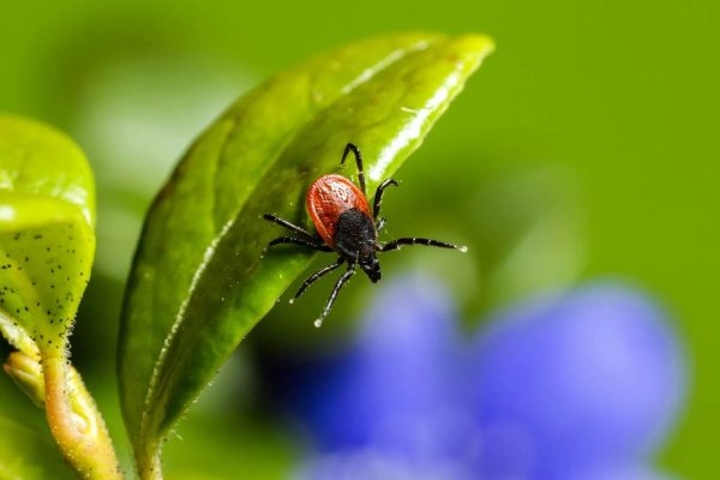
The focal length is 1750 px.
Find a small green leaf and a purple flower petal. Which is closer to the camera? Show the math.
Small green leaf: at (252, 181), depth: about 4.7 cm
Purple flower petal: at (575, 382), depth: about 8.1 cm
Depths: 4.7 < 8.1
Closer to the camera: small green leaf
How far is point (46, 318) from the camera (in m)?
0.04
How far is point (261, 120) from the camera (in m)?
0.05
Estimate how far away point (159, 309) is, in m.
0.04
